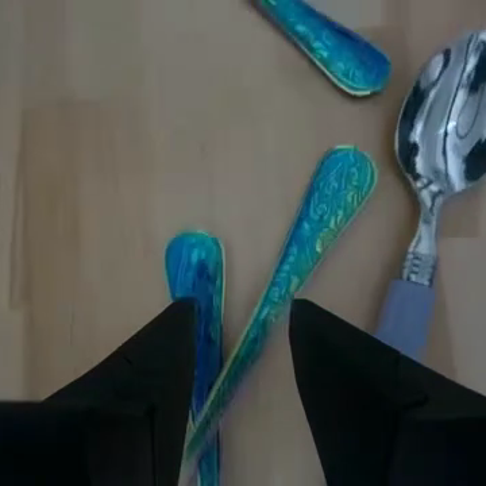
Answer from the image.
<question>how far ahead of the gripper tips is the embossed teal handle seen at column 344, row 177 along its axis
Answer in centimetres.</question>
<answer>4.7 centimeters</answer>
<question>Determine the lateral and vertical displacement of the end effector required to align it with the embossed teal handle seen at column 344, row 177 in the gripper's frame. Answer in centimetres.</question>
<answer>Right: 3.4 centimeters, then up: 2.8 centimeters</answer>
<question>How far sideways must you move the gripper to be aligned with the grey-blue handle seen at column 407, row 308 (centimetres)?</question>
<answer>Right: 5.0 centimeters</answer>
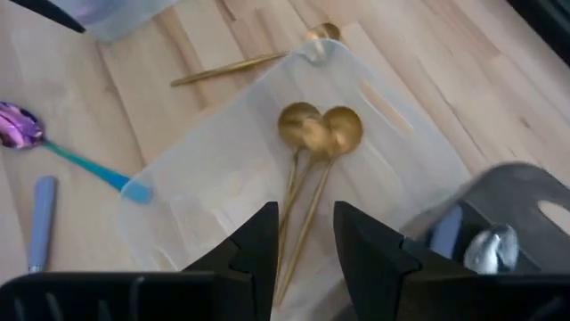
<question>how far ahead of the gripper tips is the iridescent spoon seen at column 22, row 136 along its axis
Answer in centimetres.</question>
<answer>17.9 centimeters</answer>
<question>Determine the lateral and vertical displacement of the end effector required to align it with the gold spoon seen at column 325, row 31 in the gripper's frame. Answer in centimetres.</question>
<answer>Right: 3.0 centimeters, then up: 7.6 centimeters</answer>
<question>How far sideways must you move the gripper to be aligned with the iridescent spoon seen at column 22, row 136 (centimetres)?</question>
<answer>Left: 27.0 centimeters</answer>
